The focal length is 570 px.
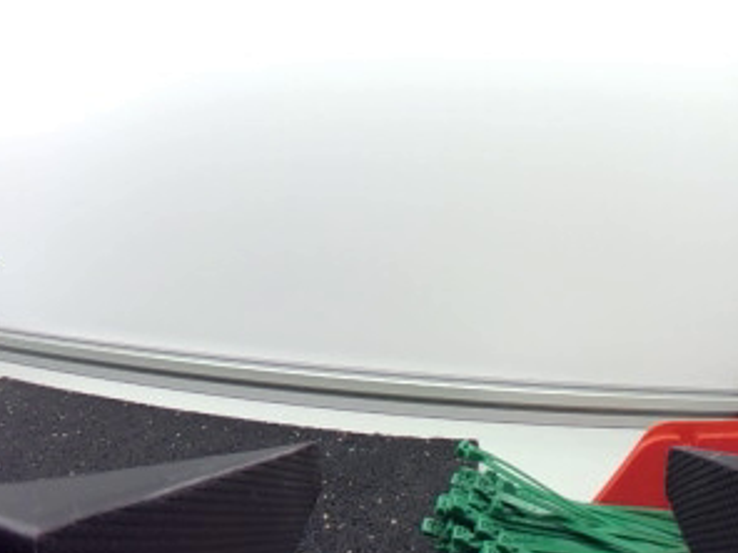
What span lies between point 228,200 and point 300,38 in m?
0.204

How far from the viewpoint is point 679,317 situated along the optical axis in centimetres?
57.3

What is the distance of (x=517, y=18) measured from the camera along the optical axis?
562mm

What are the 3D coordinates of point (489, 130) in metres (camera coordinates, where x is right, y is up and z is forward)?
(0.125, 0.159, 0.588)

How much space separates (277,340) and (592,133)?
0.431 meters

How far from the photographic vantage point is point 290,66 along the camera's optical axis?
62.1 centimetres

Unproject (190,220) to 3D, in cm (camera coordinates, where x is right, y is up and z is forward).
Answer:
(-22.2, 7.0, 67.5)

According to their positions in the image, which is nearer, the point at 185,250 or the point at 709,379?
the point at 709,379

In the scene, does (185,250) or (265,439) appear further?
(185,250)

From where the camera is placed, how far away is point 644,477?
275 millimetres

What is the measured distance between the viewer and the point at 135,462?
1.481ft

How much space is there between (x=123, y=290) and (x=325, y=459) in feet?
1.318

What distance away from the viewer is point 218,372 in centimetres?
64.9

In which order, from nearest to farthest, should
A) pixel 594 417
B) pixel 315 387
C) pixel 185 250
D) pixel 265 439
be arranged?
pixel 265 439, pixel 594 417, pixel 315 387, pixel 185 250

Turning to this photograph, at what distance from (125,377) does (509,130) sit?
55.1cm

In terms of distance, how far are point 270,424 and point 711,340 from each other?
499mm

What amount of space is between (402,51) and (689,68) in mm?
321

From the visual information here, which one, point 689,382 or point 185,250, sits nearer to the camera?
point 689,382

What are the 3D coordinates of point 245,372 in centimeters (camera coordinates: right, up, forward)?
(-14.5, -10.8, 64.2)

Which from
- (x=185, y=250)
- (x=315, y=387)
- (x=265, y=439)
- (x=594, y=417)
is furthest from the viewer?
(x=185, y=250)

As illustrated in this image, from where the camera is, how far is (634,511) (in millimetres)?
266

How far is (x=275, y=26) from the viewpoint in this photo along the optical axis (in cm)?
61.7

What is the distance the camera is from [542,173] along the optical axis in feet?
1.915
